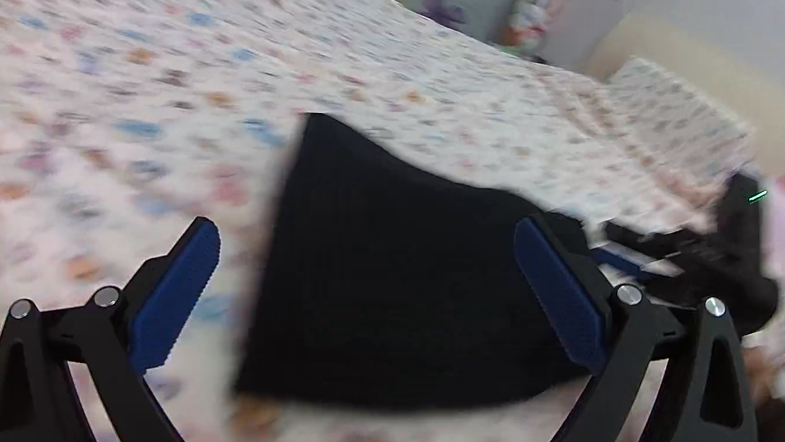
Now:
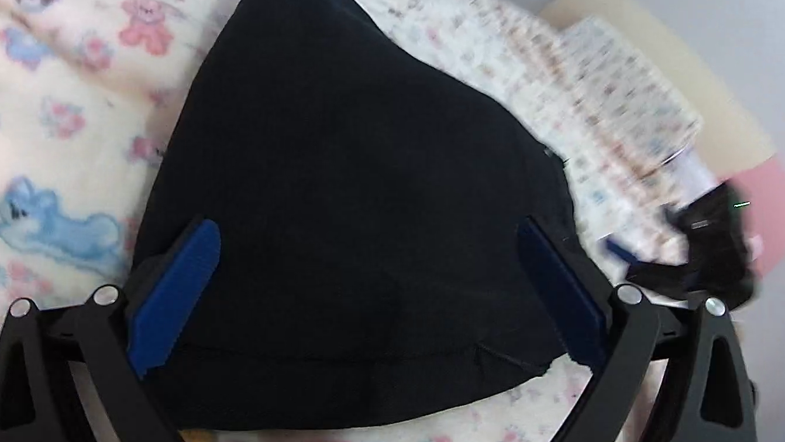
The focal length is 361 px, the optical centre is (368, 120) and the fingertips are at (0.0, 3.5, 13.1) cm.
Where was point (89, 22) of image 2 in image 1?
[189, 187]
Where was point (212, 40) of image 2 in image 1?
[274, 187]
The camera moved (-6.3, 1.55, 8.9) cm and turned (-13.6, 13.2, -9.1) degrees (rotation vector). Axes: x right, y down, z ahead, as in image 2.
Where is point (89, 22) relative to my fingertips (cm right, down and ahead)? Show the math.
In image 1: (189, 187)
Lens distortion: too large to triangulate
Estimated depth ≈ 12.9 cm
Right of the camera ≈ -13.3 cm
Down from the camera ≈ -4.6 cm
From the fingertips = (right, down, depth) − fingertips = (-13.3, -4.6, 12.9) − (0.0, 3.5, 13.1) = (-13.3, -8.1, -0.2) cm
If I closed now, would that point be between the fingertips? no
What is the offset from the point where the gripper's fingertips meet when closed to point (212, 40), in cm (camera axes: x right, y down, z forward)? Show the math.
In image 1: (274, 187)
Lens distortion: too large to triangulate
Estimated depth ≈ 19.0 cm
Right of the camera ≈ -8.9 cm
Down from the camera ≈ -4.5 cm
From the fingertips = (right, down, depth) − fingertips = (-8.9, -4.5, 19.0) − (0.0, 3.5, 13.1) = (-8.9, -8.0, 5.9) cm
If I closed now, would that point be between the fingertips? no
